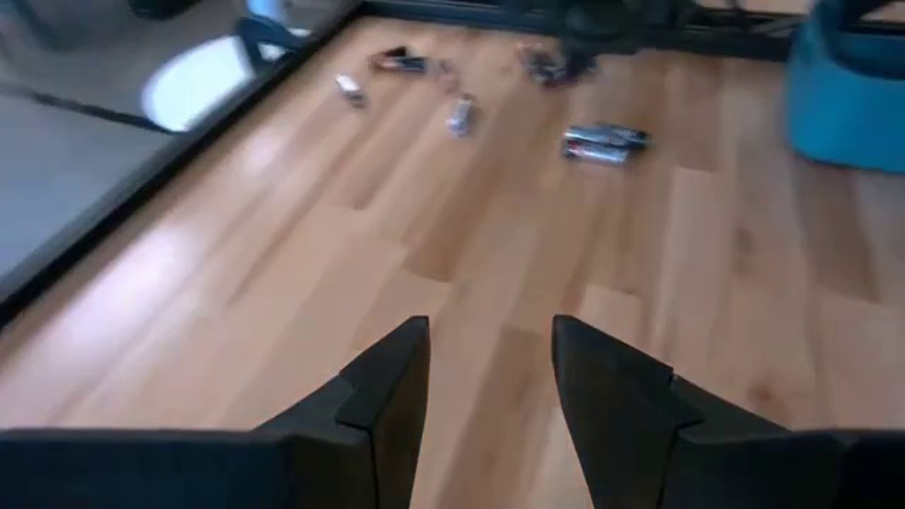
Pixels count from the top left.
Aligning with the silvery-grey battery at 586,150. Lateral correction? Vertical correction? In centimeters, please. Answer: Right: 9.8 cm, up: 0.9 cm.
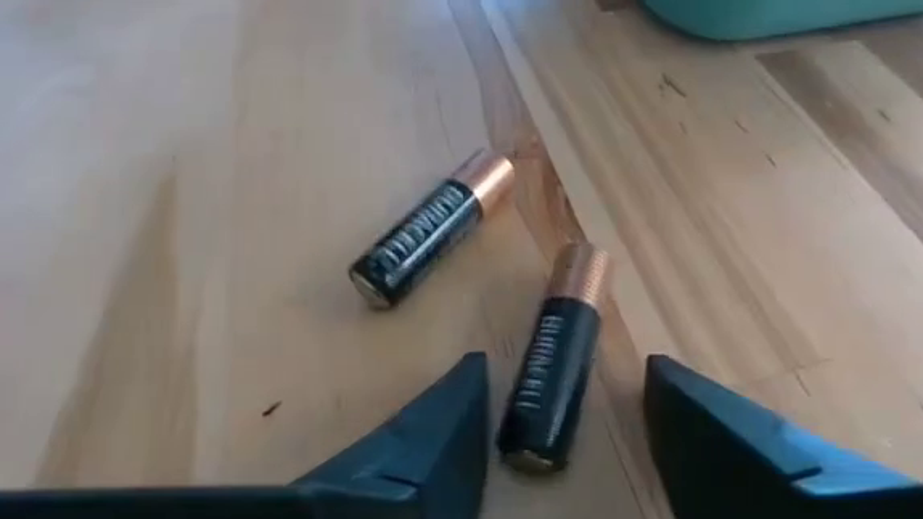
Aligning with the black-and-copper battery at 394,264. Lateral correction? Vertical correction? In centimeters, please. Answer: Left: 3.7 cm, up: 2.2 cm.
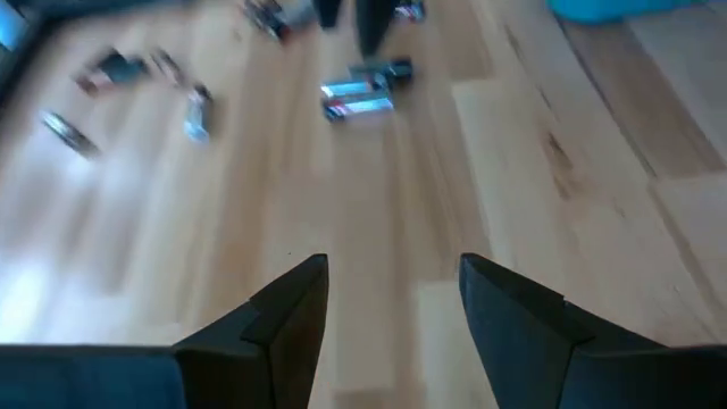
Aligning with the silvery-grey battery at 349,106. Lateral correction? Vertical correction? In centimeters, please. Answer: Left: 2.3 cm, up: 3.4 cm.
